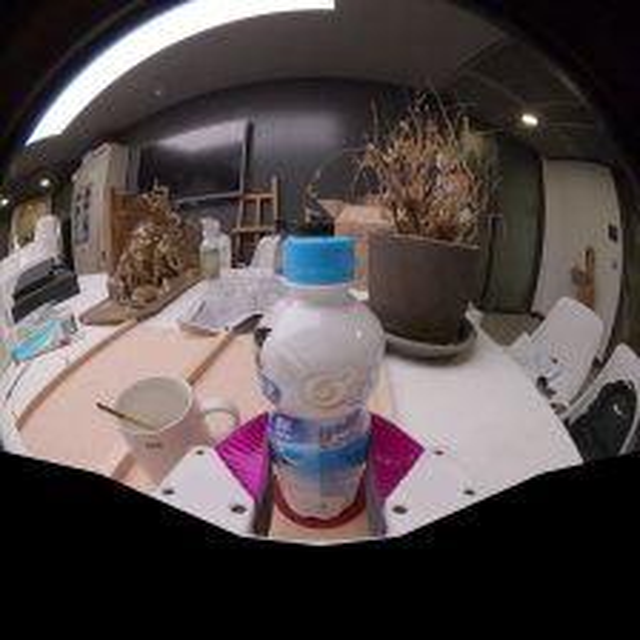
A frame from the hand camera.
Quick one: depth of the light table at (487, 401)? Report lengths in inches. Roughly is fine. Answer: 12
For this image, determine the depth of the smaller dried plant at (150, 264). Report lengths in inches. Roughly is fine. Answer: 25
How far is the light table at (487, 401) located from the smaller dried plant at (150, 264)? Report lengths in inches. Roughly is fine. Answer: 35
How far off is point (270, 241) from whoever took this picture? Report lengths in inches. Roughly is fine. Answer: 69
